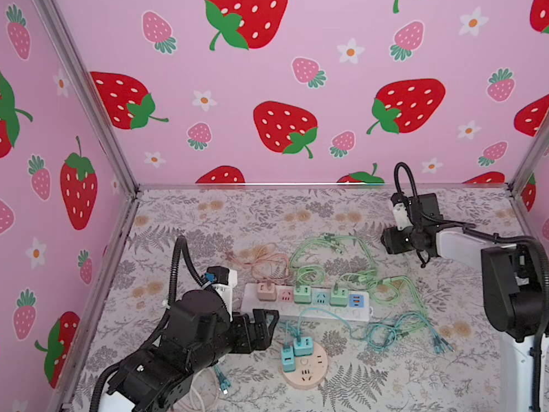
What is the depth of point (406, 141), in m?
1.157
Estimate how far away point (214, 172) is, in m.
1.246
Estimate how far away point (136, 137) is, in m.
1.135
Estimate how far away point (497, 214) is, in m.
1.183
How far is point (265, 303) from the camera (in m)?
0.952
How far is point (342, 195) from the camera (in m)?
1.230
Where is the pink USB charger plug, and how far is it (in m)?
(266, 290), 0.923 m
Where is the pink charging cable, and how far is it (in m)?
(270, 266), 1.061 m
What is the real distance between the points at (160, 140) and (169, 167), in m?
0.108
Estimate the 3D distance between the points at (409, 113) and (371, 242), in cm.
36.3
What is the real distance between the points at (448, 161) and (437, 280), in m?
0.392
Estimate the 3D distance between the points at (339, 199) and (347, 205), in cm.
3.1
